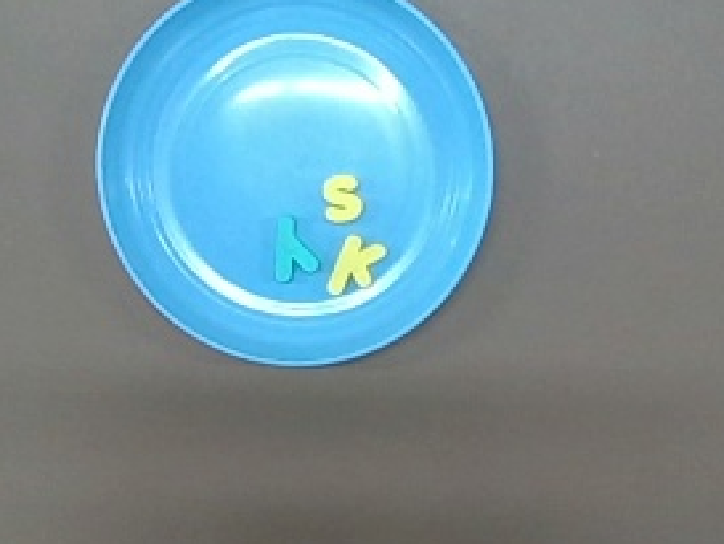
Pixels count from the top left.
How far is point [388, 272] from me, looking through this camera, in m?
About 0.532 m
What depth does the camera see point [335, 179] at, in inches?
About 20.8 in
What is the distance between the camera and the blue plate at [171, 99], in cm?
About 52.3 cm
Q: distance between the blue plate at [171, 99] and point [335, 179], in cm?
About 9.2 cm
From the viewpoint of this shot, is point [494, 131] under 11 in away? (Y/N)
N
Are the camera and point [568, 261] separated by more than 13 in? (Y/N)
Y
